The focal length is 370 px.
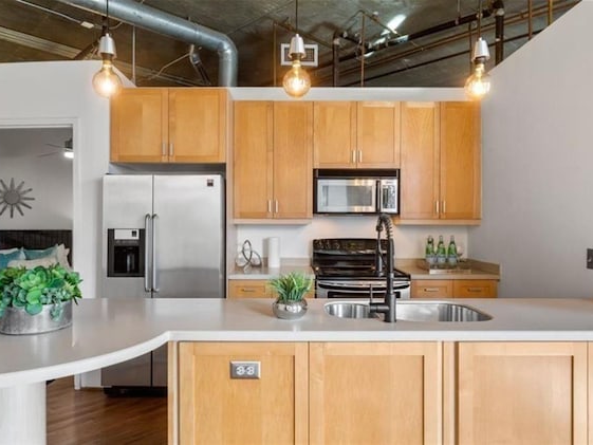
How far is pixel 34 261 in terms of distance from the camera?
3.11 meters

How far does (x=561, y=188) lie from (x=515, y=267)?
76cm

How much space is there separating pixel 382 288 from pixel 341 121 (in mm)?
1545

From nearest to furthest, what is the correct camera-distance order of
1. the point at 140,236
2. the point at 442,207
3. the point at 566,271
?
the point at 566,271
the point at 140,236
the point at 442,207

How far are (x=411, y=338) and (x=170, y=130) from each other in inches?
103

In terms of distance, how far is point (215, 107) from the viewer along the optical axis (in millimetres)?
3161

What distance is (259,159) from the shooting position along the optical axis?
11.2 ft

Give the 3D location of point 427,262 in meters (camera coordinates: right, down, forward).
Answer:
(1.25, 0.38, 3.54)

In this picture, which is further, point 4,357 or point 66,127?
point 66,127

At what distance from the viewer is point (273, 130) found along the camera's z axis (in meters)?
3.41

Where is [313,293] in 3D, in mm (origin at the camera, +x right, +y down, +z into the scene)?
(141, 591, 3085)

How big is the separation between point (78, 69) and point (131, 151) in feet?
2.48

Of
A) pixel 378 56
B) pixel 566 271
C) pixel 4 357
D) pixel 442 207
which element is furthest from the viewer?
pixel 378 56

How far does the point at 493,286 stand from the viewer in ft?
10.1

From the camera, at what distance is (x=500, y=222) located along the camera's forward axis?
3062 mm

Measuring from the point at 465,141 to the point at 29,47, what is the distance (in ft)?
15.2

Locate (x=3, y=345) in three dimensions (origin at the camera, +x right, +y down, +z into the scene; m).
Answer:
(-0.97, 0.41, 1.23)

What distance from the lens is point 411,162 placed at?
3.41m

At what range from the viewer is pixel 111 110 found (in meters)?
3.12

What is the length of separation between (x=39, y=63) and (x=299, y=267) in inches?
110

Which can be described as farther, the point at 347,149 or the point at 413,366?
the point at 347,149

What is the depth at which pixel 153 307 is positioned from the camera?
1.77 m

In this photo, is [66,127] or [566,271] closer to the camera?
[566,271]
